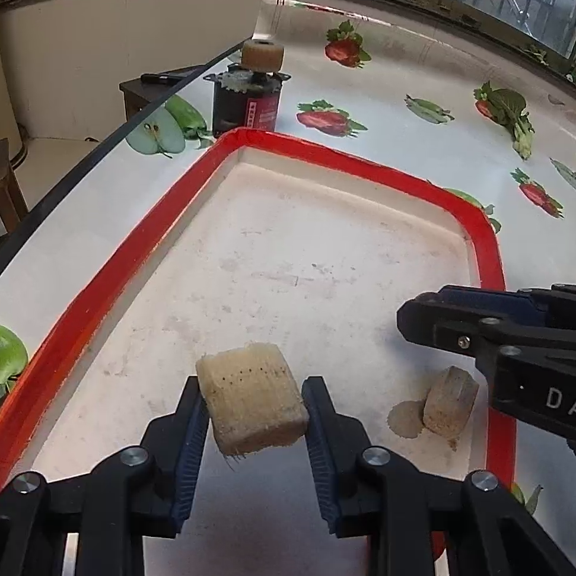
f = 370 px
I'd like to know the width of the beige chunk at column 250, row 392. Round it. Use a full sentence.
The real-world width of the beige chunk at column 250, row 392 is close to 3 centimetres.
